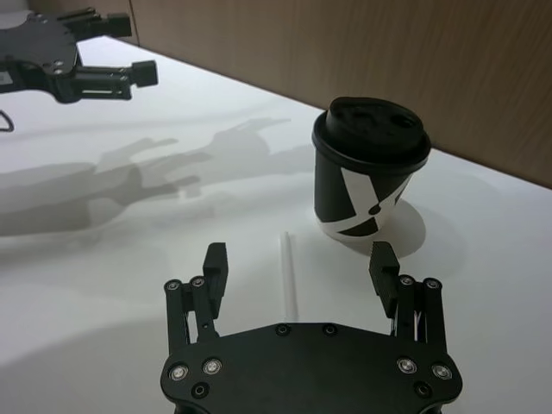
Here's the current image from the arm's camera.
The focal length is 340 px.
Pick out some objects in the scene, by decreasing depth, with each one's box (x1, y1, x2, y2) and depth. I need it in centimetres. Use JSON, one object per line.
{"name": "white straw", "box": [280, 232, 298, 323], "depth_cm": 25.6}
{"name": "black paper coffee cup", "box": [312, 97, 431, 242], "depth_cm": 23.7}

